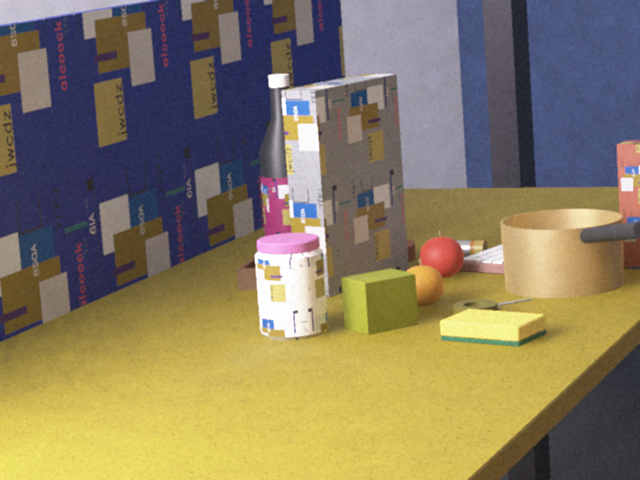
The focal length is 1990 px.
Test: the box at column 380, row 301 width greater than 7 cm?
yep
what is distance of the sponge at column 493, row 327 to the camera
about 246 cm
